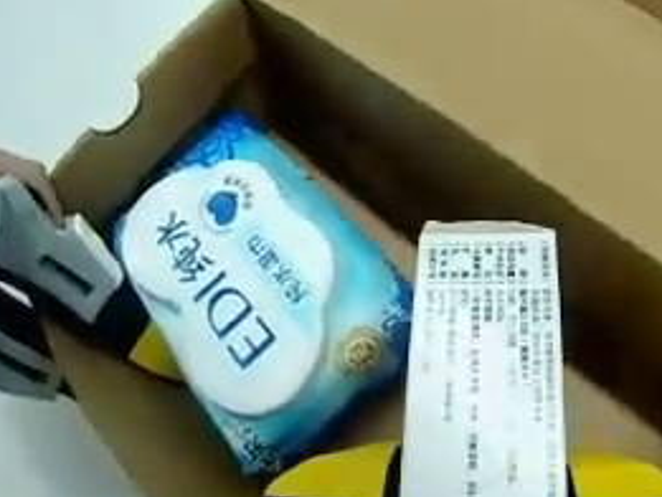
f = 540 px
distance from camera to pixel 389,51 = 7.1 inches.
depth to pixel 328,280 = 7.4 inches.
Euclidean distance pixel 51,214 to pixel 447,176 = 6.1 inches.
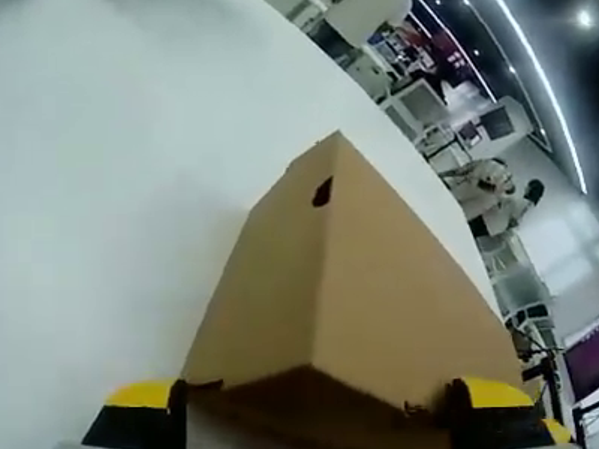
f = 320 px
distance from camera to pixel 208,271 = 7.1 inches.
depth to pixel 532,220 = 179.2 inches.
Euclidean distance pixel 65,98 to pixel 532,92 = 242.4 inches.
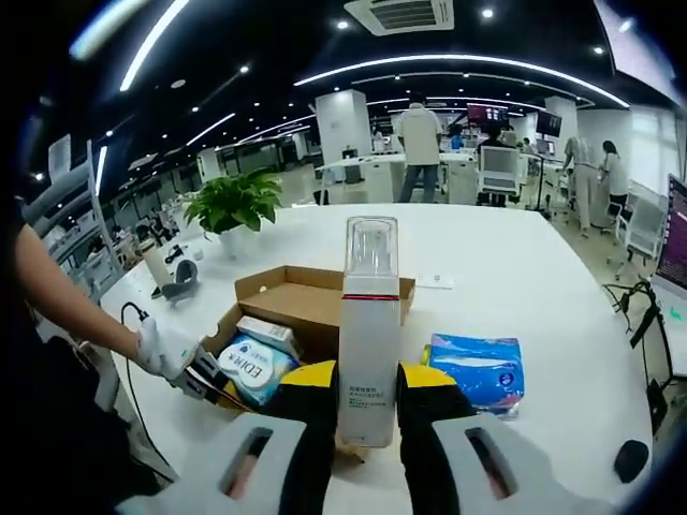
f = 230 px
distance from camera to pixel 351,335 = 4.0 inches.
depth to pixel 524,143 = 151.4 inches.
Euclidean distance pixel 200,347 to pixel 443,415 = 13.1 inches.
